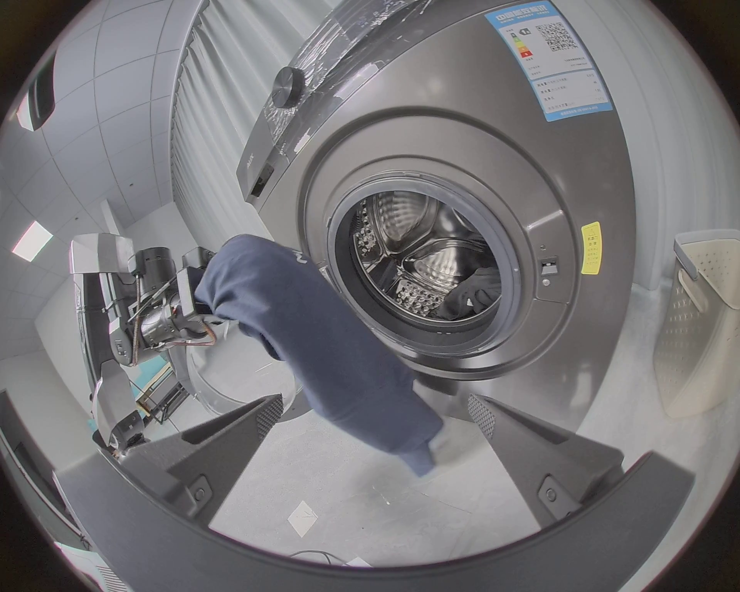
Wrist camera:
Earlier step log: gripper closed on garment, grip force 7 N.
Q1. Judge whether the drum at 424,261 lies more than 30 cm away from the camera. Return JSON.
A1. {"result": true}

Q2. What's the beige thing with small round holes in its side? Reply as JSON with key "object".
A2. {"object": "laundry basket"}

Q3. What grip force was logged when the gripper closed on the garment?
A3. The logged grip force was 7 N.

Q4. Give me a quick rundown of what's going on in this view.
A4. A robot arm on the left is holding up a dark blue garment in front of a grey front-loading washer. The washer door is open and there's some dark fabric inside already. A perforated basket stands off to the right on a light floor.

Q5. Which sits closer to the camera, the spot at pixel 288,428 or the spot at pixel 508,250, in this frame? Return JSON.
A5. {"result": "spot at pixel 508,250"}

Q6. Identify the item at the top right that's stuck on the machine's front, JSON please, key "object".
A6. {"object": "energy label sticker"}

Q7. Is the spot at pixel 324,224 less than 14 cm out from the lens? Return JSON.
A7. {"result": false}

